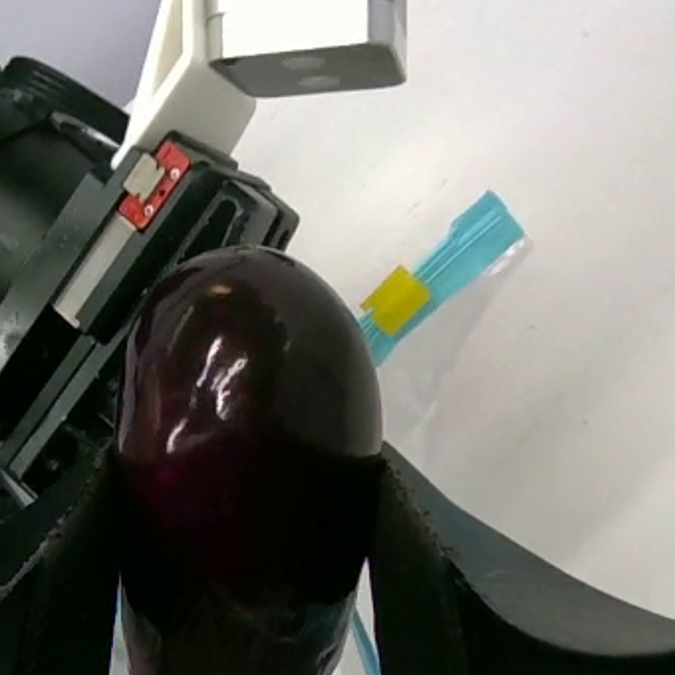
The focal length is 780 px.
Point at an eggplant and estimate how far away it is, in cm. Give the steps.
Position in the image: (239, 535)
Edge pixels: (122, 568), (360, 568)
Size in the image = 360 - 122 = 238 px
Physical size ≈ 4.1 cm
Distance = focal length * physical size / size in the image = 780 * 4.1 / 238 = 13.4 cm
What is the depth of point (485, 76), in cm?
57.5
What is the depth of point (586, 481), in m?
0.410
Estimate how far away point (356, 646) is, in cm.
41.2
